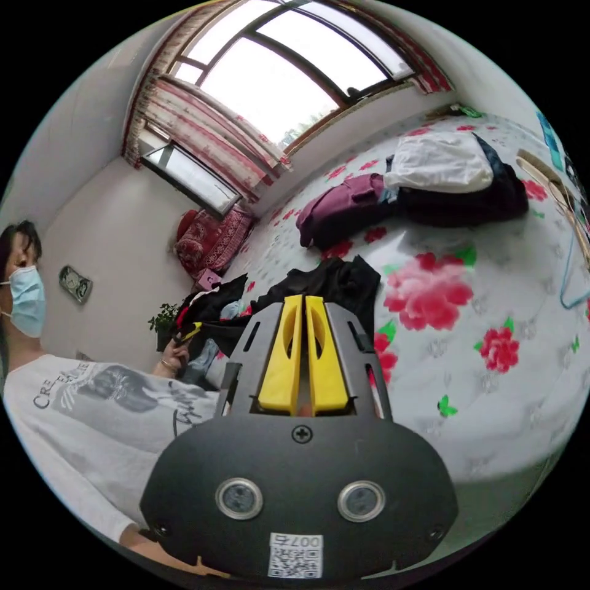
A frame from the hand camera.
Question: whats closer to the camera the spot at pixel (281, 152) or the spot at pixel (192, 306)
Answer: spot at pixel (192, 306)

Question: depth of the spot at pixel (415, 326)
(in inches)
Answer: 14.2

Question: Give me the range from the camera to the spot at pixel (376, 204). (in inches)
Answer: 22.3

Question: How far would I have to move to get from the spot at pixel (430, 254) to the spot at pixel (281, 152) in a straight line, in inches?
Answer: 86.0

